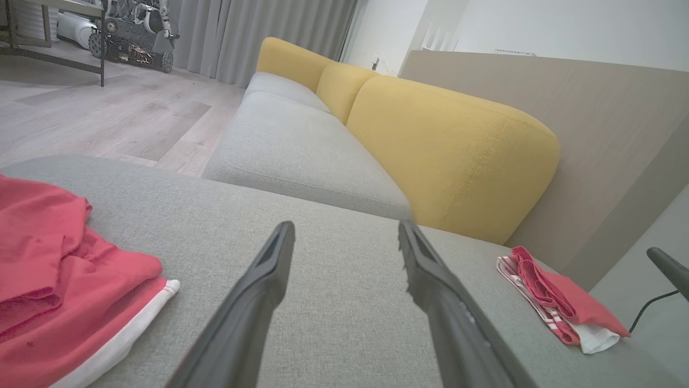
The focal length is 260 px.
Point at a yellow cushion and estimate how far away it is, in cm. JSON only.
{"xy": [467, 154], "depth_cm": 68.9}
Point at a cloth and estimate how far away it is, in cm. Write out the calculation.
Pixel: (556, 292)
Edge pixels: (517, 266), (614, 332)
Size in pixels = √((614 − 517)² + (332 − 266)²) = 117 px
Real size ≈ 17.9 cm
Distance = focal length × real size ÷ size in pixels = 260 × 17.9 ÷ 117 = 39.8 cm
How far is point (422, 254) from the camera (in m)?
0.089
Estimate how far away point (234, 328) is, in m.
0.062
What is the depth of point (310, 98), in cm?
194.0
